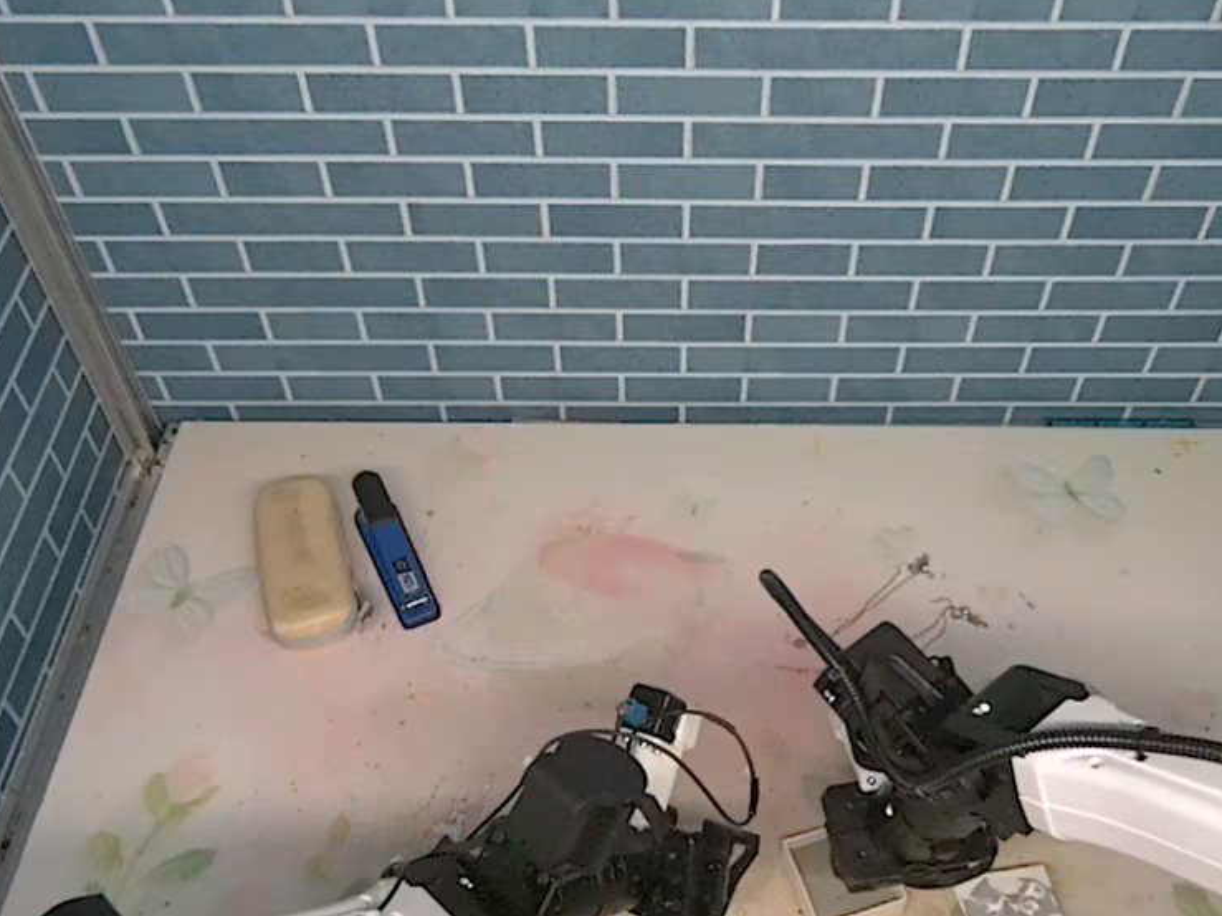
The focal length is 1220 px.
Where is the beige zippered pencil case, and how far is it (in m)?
(305, 571), 1.076 m
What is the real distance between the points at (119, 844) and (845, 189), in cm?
80.3
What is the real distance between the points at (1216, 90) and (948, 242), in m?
0.243
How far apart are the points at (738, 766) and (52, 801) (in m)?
0.592
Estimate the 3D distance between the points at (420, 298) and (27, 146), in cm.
34.2
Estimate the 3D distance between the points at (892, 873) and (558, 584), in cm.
45.2
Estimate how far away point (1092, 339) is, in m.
1.198
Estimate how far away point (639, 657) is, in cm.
105.6
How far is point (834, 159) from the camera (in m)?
1.036
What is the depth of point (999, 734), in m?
0.632
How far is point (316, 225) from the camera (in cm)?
108.4
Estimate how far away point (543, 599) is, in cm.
110.4
